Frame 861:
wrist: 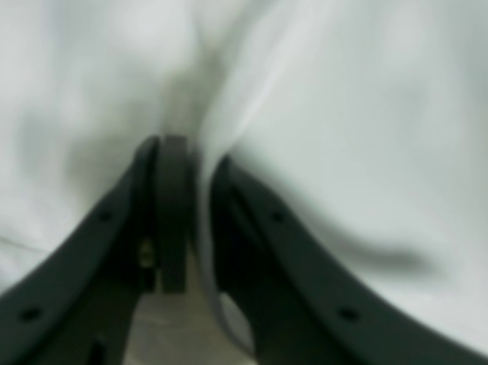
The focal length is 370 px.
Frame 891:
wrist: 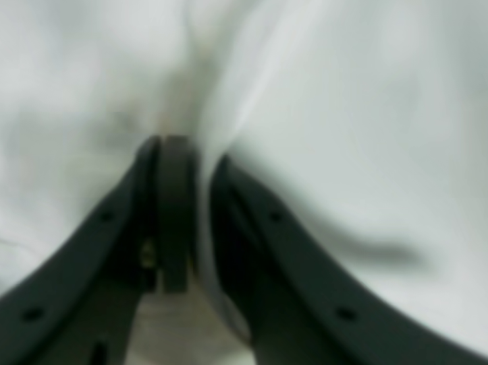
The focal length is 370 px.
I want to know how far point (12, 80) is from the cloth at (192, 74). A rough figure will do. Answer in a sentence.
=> The vector from point (12, 80) to the cloth at (192, 74) has a length of 0.06 metres.
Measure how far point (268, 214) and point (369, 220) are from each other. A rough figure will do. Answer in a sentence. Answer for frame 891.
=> The real-world distance between point (268, 214) and point (369, 220) is approximately 0.05 metres.
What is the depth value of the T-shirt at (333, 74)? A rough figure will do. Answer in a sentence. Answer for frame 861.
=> From where the picture was taken, the T-shirt at (333, 74) is about 0.12 metres away.
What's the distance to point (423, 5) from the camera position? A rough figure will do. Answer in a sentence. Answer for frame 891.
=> From where the picture was taken, point (423, 5) is about 0.12 metres away.
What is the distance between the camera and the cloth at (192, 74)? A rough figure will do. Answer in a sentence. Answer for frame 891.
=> The camera sees the cloth at (192, 74) at a depth of 0.12 metres.
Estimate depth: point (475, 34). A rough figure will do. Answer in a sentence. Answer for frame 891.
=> From where the picture was taken, point (475, 34) is about 0.12 metres away.
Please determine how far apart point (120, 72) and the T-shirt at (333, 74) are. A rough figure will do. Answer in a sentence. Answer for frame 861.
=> Point (120, 72) and the T-shirt at (333, 74) sit about 0.07 metres from each other.
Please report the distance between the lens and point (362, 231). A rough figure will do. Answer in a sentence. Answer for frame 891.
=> Measured from the camera, point (362, 231) is 0.13 metres away.
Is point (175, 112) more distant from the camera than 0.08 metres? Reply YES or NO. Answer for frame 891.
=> YES.
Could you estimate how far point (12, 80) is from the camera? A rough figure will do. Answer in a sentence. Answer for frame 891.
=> The distance between the lens and point (12, 80) is 0.11 metres.
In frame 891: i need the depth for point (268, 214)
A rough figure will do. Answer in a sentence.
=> The scene depth at point (268, 214) is 0.09 metres.
